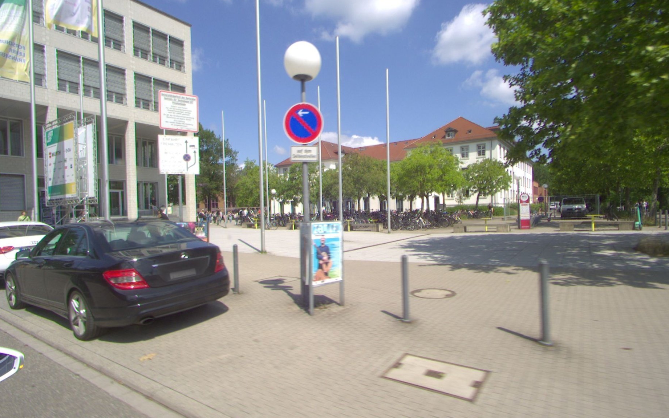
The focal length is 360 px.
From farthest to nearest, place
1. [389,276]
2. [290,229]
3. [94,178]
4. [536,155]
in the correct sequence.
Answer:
[290,229] > [94,178] > [536,155] > [389,276]

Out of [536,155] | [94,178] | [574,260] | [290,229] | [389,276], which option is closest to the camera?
[389,276]

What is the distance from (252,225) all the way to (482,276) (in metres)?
26.9

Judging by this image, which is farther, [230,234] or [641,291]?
[230,234]

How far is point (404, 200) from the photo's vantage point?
50.9m

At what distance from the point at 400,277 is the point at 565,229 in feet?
47.3

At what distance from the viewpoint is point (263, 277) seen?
27.5ft

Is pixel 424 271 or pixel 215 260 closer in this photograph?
pixel 215 260

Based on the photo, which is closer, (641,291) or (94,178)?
(641,291)

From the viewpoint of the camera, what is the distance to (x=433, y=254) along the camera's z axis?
11.8m

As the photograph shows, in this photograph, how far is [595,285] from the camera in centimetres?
616

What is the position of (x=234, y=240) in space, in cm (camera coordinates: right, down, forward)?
(-533, 161, 1915)

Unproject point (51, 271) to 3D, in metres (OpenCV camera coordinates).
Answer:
(-3.95, 0.84, 5.03)

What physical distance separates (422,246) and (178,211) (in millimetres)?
28978

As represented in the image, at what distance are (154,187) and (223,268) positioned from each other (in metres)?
38.0

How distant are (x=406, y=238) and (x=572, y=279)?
11509 mm

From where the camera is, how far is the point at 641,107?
6.19m

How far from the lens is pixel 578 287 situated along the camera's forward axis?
6073 mm

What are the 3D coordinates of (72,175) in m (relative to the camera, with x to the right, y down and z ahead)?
(-10.97, -1.35, 15.10)

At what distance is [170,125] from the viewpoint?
23.9 ft

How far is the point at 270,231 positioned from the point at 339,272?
20.8 m

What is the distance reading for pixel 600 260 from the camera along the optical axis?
8.57 m

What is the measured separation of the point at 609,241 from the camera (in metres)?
12.3
